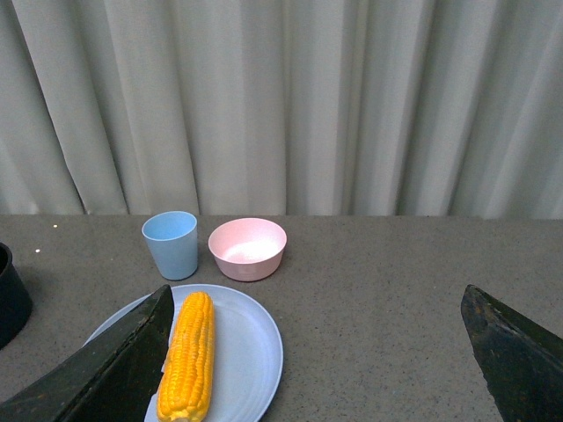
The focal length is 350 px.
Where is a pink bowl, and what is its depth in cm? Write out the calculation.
Pixel: (247, 246)
Edges: (210, 249), (283, 249)
Size in the image = 283 - 210 = 73 px
Physical size ≈ 11.3 cm
Depth = focal length * physical size / size in the image = 350 * 11.3 / 73 = 54.2 cm
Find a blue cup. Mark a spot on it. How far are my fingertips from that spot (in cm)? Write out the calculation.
Where the fingertips would meet: pixel (309, 293), depth ≈ 10.0 cm
Blue cup: pixel (172, 254), depth ≈ 49.3 cm
Forward = object depth - fingertip depth = 49.3 - 10.0 = 39.3 cm
Right of the fingertips ≈ -16.1 cm
Down from the fingertips ≈ 3.3 cm
Total distance = sqrt(forward^2 + right^2 + down^2) = sqrt(39.3^2 + (-16.1)^2 + 3.3^2) = 42.6 cm
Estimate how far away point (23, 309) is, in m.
0.452
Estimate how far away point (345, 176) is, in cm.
67.8
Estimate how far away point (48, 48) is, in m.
0.514
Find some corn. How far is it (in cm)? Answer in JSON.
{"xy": [185, 390], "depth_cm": 31.6}
